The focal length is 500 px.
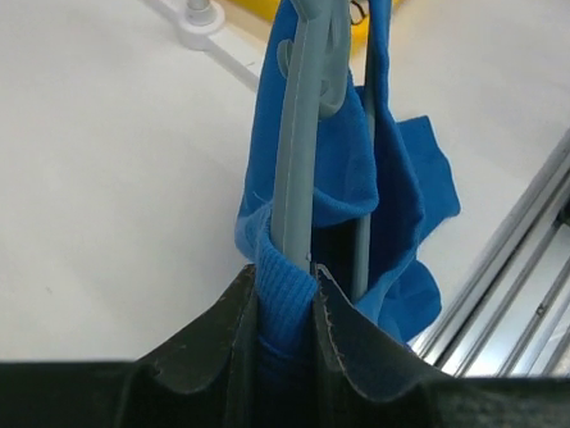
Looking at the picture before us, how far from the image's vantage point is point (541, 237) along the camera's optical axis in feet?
1.648

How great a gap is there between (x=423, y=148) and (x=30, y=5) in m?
0.496

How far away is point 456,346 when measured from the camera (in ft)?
1.466

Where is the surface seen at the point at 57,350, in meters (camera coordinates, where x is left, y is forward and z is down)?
(0.193, 0.420, 0.115)

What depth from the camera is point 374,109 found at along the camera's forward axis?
0.205m

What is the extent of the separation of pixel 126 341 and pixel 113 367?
16.71 inches

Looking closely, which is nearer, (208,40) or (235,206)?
(235,206)

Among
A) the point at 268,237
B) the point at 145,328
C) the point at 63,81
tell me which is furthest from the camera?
the point at 63,81

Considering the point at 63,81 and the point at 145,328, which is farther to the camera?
the point at 63,81

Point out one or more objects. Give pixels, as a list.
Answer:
- hanger [300, 146]

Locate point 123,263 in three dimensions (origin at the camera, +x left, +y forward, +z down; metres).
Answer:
(0.149, 0.459, 0.045)

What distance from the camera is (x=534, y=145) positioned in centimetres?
55.5

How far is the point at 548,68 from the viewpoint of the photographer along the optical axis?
60.9 cm

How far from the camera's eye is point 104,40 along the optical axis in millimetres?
581

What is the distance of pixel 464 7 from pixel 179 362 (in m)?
0.689

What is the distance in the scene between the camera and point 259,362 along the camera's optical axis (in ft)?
0.355

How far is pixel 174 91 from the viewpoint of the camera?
553 mm

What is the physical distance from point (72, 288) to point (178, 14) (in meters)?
0.334
